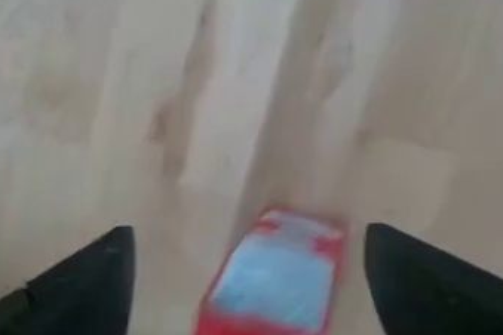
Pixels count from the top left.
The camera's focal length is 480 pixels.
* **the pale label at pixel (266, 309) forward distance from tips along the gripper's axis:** 2.7 cm
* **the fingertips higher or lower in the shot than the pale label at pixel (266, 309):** higher
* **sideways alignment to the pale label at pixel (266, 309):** right: 0.9 cm
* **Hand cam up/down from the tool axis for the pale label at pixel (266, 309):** down
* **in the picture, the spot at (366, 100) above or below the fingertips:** above
